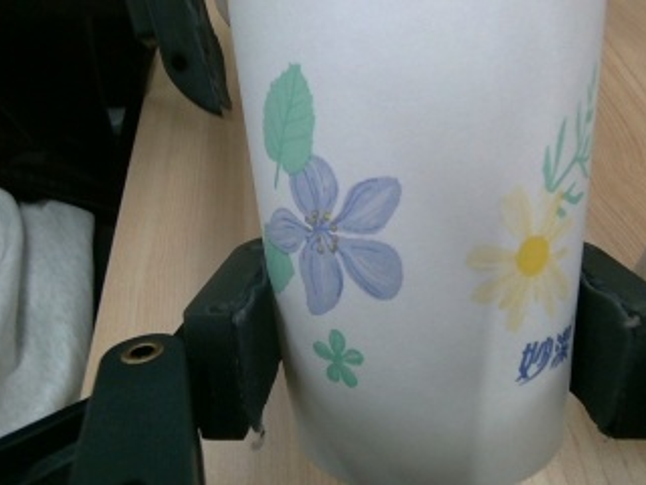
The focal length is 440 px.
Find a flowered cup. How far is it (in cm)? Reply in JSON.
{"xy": [420, 100], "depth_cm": 5.5}
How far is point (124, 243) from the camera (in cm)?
25.5
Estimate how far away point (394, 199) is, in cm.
6.0
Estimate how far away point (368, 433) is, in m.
0.074
